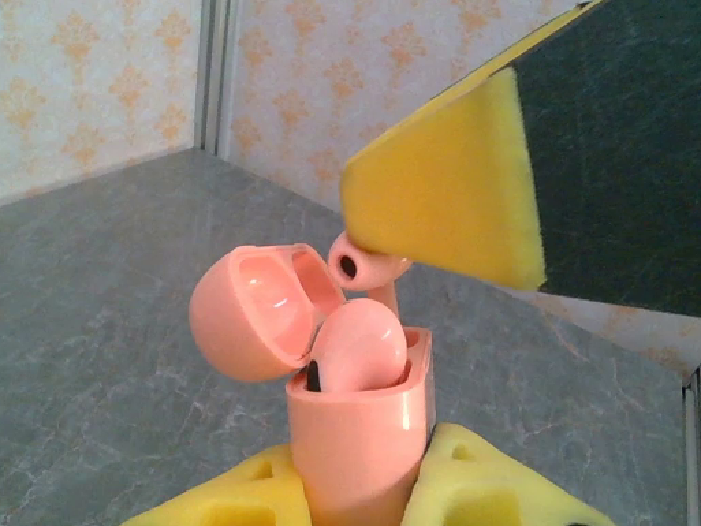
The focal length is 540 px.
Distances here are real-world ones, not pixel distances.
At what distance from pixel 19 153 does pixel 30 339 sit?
10.24 inches

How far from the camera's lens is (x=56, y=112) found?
60.4 cm

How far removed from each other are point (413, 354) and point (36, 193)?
2.109ft

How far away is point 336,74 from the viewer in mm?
699

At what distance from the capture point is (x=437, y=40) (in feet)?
2.041

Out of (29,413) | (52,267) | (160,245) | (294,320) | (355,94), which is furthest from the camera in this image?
(355,94)

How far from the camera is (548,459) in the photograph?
0.440 metres

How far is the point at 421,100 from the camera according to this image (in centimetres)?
65.9

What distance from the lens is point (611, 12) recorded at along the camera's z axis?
2.92 inches

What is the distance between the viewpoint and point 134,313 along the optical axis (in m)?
0.480

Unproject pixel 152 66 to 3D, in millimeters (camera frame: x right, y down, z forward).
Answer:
(-256, -254, 693)

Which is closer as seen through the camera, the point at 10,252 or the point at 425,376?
the point at 425,376

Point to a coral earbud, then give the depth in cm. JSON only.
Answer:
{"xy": [364, 263], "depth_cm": 10.3}

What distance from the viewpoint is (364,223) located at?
3.89 inches

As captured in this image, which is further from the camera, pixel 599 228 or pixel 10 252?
pixel 10 252

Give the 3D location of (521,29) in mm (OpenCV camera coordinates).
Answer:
(184, -251, 575)

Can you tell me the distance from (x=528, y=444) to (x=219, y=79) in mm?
622

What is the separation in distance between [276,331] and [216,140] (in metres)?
0.778

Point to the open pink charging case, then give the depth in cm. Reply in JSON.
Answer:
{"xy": [360, 436], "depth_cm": 7.3}
